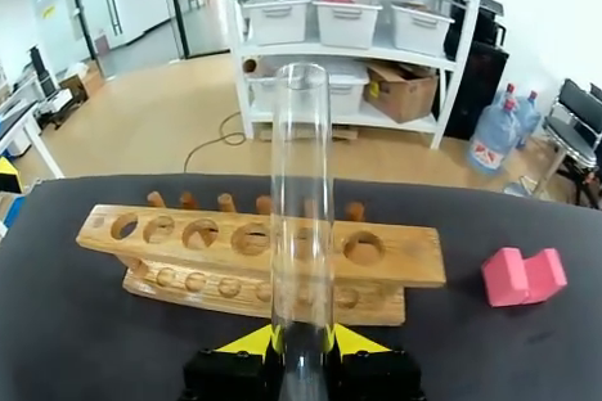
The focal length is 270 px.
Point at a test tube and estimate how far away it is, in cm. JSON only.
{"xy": [300, 148], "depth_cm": 9.9}
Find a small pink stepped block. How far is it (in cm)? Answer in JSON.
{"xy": [515, 279], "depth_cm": 17.6}
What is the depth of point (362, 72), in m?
1.268
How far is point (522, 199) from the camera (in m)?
0.280
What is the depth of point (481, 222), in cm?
25.7
